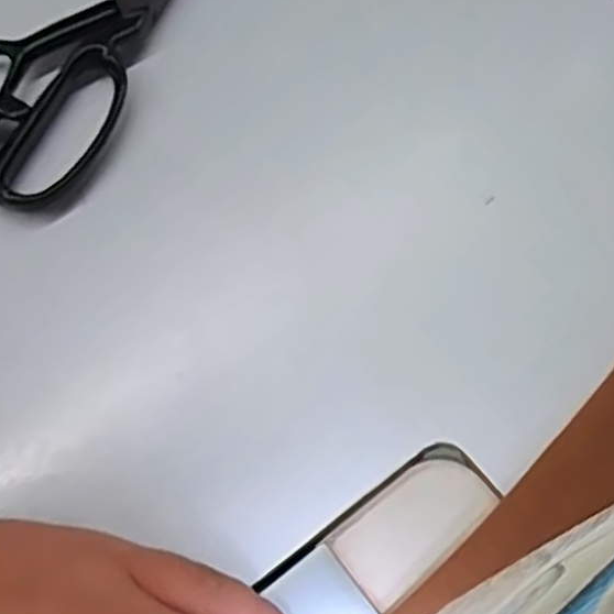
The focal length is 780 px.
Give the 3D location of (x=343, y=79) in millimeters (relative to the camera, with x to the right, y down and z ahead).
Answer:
(22, -134, 460)

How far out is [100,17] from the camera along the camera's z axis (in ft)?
1.200

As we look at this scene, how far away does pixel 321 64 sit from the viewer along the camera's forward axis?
44.9 cm

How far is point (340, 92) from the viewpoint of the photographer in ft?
1.524

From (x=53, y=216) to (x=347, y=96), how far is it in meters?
0.209

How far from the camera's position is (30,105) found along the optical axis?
35.2 centimetres

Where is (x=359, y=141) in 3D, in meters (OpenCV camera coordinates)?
(0.033, -0.104, 0.489)

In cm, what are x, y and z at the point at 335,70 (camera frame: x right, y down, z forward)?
(1.6, -13.8, 45.5)

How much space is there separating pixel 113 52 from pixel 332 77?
0.146 m

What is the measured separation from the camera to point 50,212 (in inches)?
12.89

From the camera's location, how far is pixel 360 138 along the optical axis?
48.7 centimetres

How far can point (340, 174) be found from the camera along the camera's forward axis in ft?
1.645

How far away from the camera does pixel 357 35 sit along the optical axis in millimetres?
448

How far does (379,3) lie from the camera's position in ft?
1.478
